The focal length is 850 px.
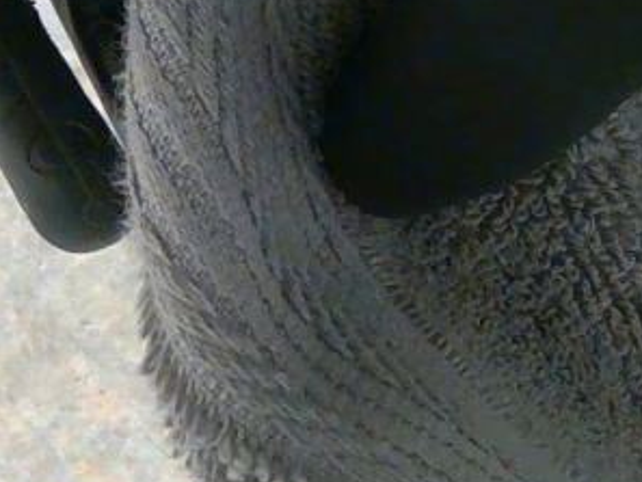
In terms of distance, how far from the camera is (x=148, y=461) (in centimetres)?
64.6

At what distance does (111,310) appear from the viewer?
2.118ft

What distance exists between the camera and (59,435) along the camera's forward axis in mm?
631

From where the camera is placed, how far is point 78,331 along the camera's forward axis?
63.8 cm

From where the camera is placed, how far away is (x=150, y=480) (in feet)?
2.118

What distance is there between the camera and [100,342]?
0.642 metres
